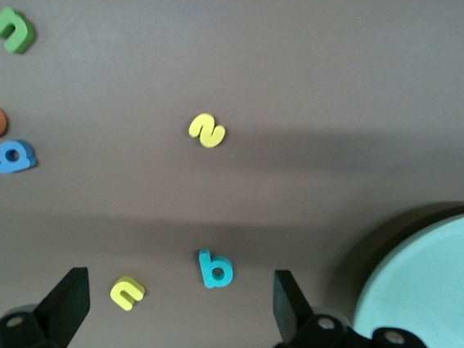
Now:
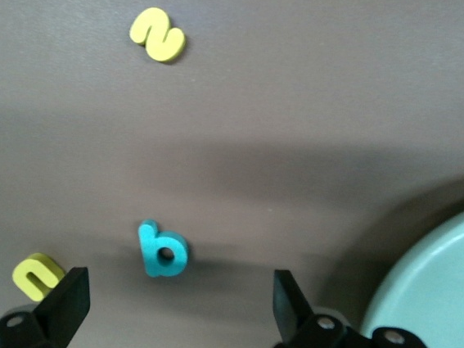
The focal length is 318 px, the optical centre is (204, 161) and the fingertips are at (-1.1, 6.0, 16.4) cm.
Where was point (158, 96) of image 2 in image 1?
[209, 168]
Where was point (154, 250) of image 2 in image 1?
[210, 270]
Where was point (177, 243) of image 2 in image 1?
[226, 264]
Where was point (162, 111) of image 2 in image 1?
[212, 178]
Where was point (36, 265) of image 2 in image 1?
[126, 285]
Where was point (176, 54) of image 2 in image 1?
[220, 142]
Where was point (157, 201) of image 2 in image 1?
[210, 237]
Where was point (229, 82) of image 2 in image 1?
[257, 156]
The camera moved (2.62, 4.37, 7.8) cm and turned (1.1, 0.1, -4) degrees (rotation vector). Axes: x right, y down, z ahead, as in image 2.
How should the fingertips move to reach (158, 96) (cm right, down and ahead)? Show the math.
Match in image 1: (209, 168)
Lens distortion: small
Without the rotation = (209, 168) rotated by (-1.1, -0.1, 4) degrees = (208, 174)
Disparity in y = 174 − 96 = 78 px
Pixels from centre = 174 − 161 = 13 px
Depth = (focal length × move down − pixels from centre × move ahead) / disparity = (318 × 4.37 − 13 × 7.8) / 78 = (1389.66 − 101.4) / 78 = 1288.26 / 78 = 16.5 cm
Right of the camera = (x − centre x) × depth / focal length = (158 − 204) × 16.5 / 318 = -2.4 cm
Down from the camera = (y − centre y) × depth / focal length = (96 − 161) × 16.5 / 318 = -3.4 cm
From the fingertips = (right, down, depth) − fingertips = (-2.4, -3.4, 16.5) − (-1.1, 6.0, 16.4) = (-1.3, -9.4, 0.1) cm
If I closed now, would that point be between the fingertips? no
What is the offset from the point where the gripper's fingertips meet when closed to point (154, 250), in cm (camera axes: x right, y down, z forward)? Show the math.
Match in image 1: (210, 270)
Lens distortion: small
Without the rotation = (210, 270) rotated by (-1.1, -0.1, 4) degrees = (202, 277)
Disparity in x = 202 − 154 = 48 px
Pixels from centre = 202 − 204 = -2 px
Depth = (focal length × move right − pixels from centre × move ahead) / disparity = (318 × 2.62 − (-2) × 7.8) / 48 = (833.16 − (-15.6)) / 48 = 848.76 / 48 = 17.7 cm
Right of the camera = (x − centre x) × depth / focal length = (154 − 204) × 17.7 / 318 = -2.8 cm
Down from the camera = (y − centre y) × depth / focal length = (250 − 161) × 17.7 / 318 = 5.0 cm
From the fingertips = (right, down, depth) − fingertips = (-2.8, 5.0, 17.7) − (-1.1, 6.0, 16.4) = (-1.7, -1.0, 1.3) cm
If I closed now, would that point be between the fingertips? maybe
